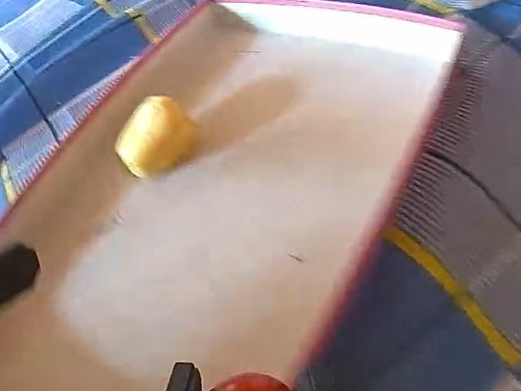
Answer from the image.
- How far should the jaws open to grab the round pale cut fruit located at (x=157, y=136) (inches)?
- 1.7 inches.
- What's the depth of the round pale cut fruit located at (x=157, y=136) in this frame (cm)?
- 24.4 centimeters.
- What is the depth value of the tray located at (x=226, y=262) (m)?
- 0.220 meters.
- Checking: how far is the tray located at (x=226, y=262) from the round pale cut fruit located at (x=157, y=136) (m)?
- 0.080 meters.
